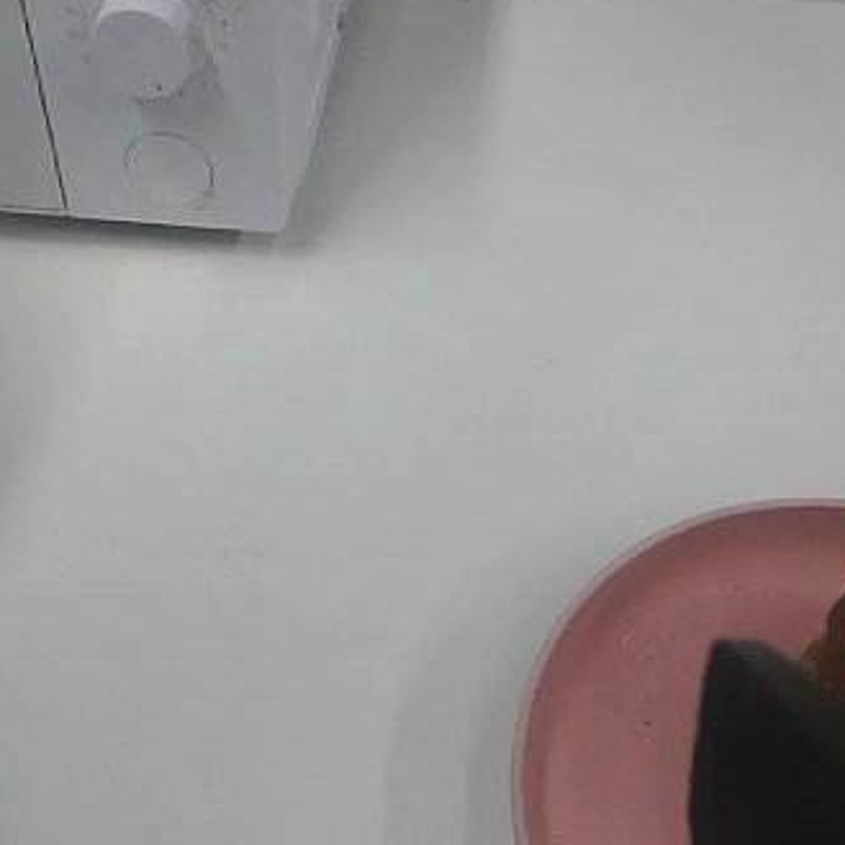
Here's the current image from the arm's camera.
width across the larger white power knob seen at (150, 50) - 4 centimeters
closer: the microwave seen at (57, 16) or the pink plate seen at (753, 574) - the pink plate
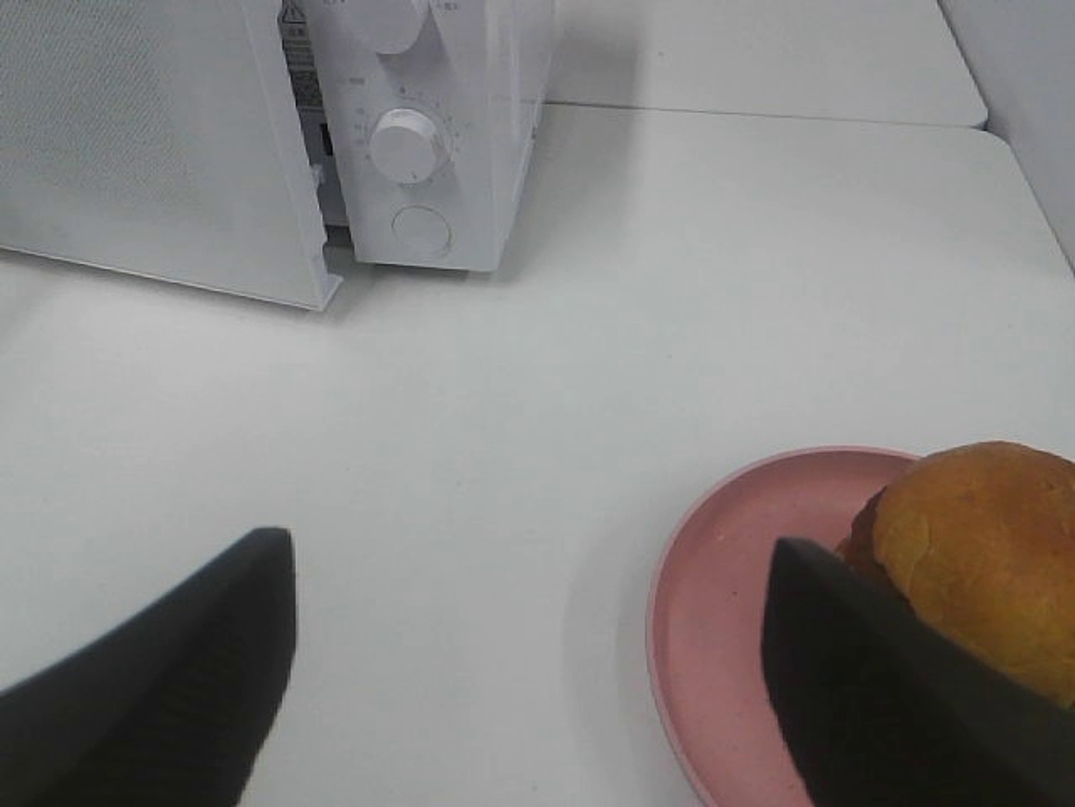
closer: the larger white power knob seen at (409, 152) or the burger seen at (968, 537) - the burger
